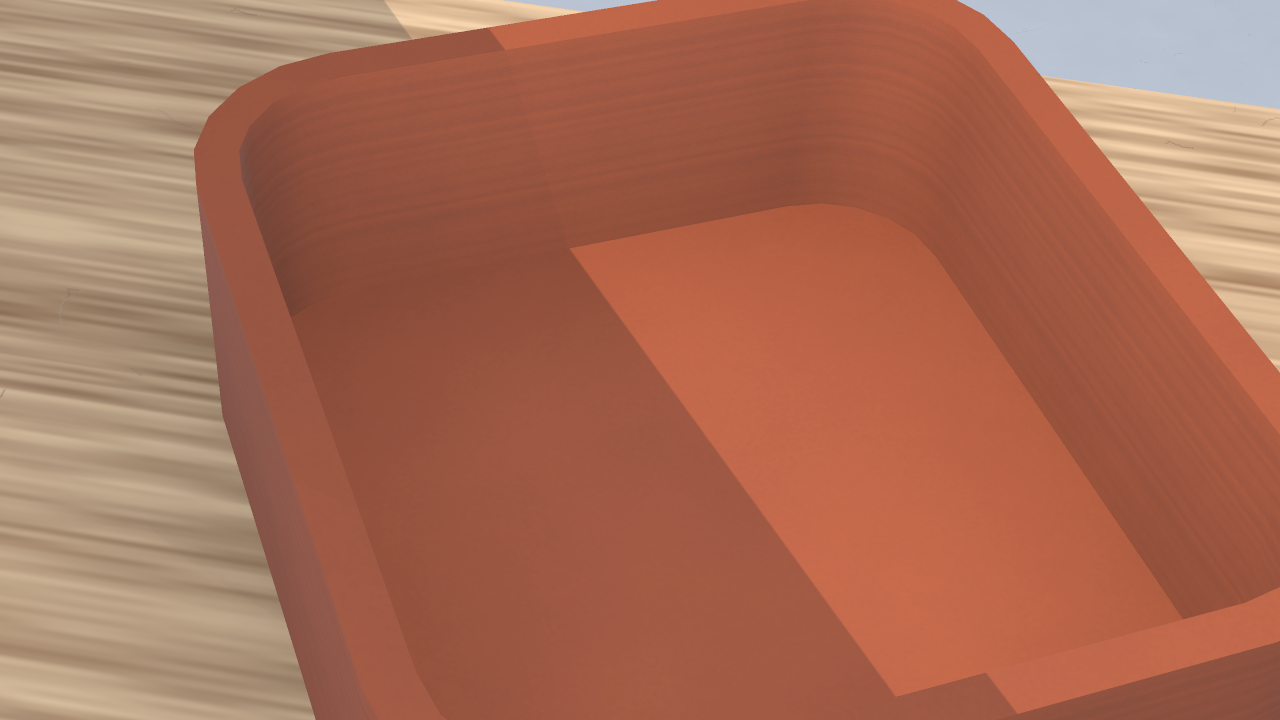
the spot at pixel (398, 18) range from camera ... 39.7 cm
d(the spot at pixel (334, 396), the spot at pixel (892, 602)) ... 9.0 cm
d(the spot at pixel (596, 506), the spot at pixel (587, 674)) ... 3.1 cm
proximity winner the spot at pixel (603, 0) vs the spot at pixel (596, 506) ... the spot at pixel (596, 506)
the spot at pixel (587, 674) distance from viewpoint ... 28.6 cm
